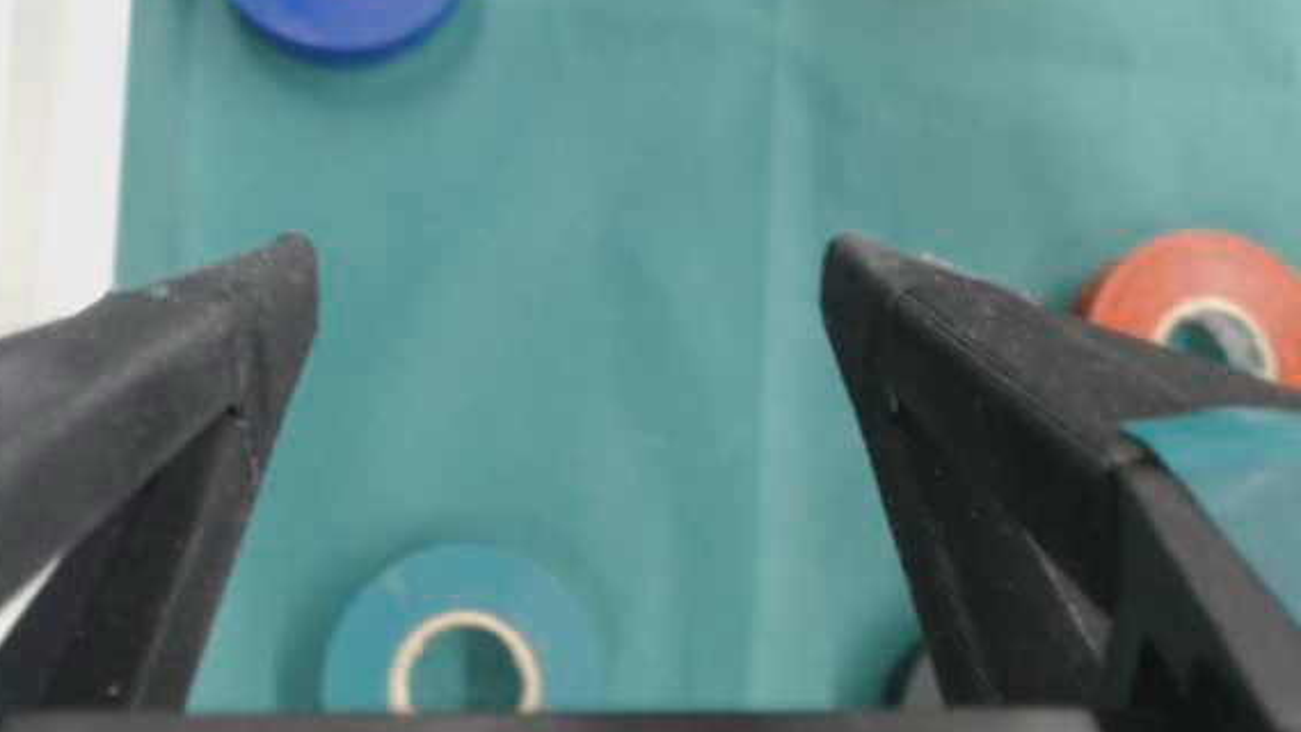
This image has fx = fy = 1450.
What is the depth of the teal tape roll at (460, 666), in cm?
36.7
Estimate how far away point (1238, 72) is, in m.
0.447
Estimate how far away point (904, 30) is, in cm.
43.9
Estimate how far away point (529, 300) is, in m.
0.411
